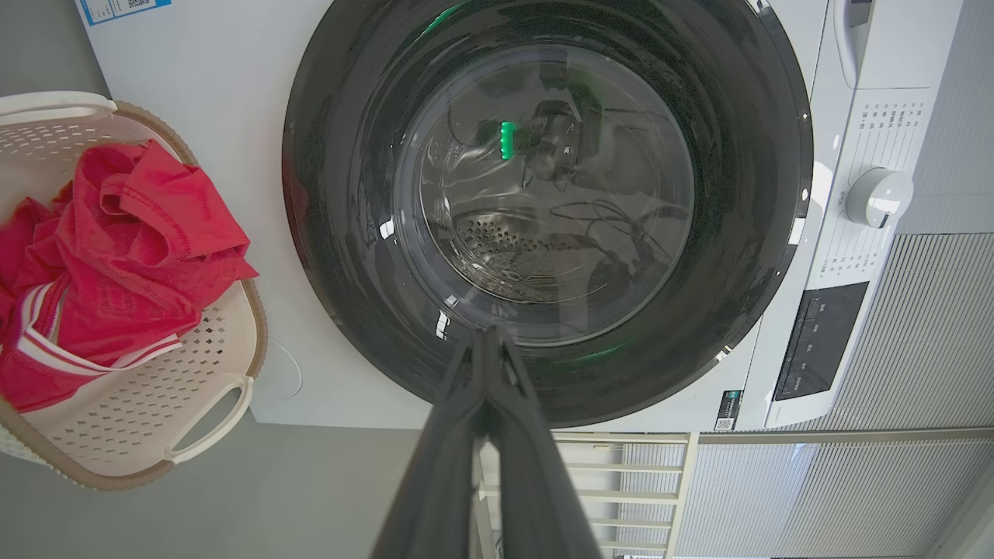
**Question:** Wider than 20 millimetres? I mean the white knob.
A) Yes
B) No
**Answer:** A)

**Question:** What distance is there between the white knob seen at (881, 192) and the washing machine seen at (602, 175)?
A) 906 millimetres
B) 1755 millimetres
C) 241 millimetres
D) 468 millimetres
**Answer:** C)

